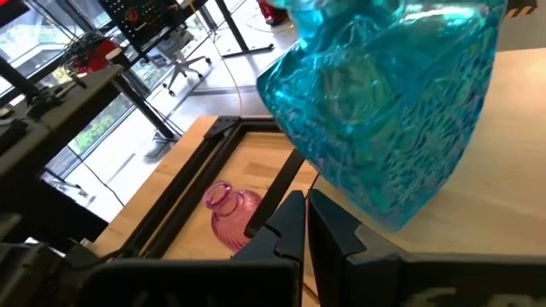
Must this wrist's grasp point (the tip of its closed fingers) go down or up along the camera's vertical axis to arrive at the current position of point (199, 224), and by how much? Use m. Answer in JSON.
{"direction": "down", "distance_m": 0.090}

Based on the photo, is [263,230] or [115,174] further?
[115,174]

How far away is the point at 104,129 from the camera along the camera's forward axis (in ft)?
10.31

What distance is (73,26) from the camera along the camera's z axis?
268.1 centimetres

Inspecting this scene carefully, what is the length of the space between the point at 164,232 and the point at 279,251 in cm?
41.1

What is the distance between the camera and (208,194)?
260mm

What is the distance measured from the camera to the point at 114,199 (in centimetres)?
226.9

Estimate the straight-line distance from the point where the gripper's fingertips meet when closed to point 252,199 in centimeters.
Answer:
17.1

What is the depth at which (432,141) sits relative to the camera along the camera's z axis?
0.10 meters

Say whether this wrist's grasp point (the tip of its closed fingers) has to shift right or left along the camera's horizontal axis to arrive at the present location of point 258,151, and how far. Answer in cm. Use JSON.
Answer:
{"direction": "left", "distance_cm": 4.4}

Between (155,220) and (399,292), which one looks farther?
(155,220)

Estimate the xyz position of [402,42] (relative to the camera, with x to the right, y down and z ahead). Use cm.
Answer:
(3.7, -3.3, 8.1)

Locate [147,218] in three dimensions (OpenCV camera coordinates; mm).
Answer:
(-213, 107, 449)

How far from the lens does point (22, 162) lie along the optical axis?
1.873ft

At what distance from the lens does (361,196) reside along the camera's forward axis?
11.1 cm

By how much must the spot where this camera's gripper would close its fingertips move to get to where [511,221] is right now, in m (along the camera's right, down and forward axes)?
(0.096, 0.013, 0.015)

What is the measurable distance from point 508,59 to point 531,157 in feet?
0.29

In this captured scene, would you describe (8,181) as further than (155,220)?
Yes

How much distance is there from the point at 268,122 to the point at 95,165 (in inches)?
117.70

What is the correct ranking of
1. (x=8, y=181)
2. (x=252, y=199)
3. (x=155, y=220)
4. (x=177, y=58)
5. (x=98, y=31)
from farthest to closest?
(x=177, y=58)
(x=98, y=31)
(x=8, y=181)
(x=155, y=220)
(x=252, y=199)

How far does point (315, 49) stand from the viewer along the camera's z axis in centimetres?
9.3

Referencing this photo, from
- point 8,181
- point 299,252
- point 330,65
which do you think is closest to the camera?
point 299,252

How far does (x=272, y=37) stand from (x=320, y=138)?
3269mm

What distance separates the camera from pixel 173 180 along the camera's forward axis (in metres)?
0.49

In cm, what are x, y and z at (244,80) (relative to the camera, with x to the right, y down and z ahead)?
(-32.5, -70.9, 270.3)

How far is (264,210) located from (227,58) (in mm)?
3414

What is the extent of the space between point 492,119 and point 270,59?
279.3 cm
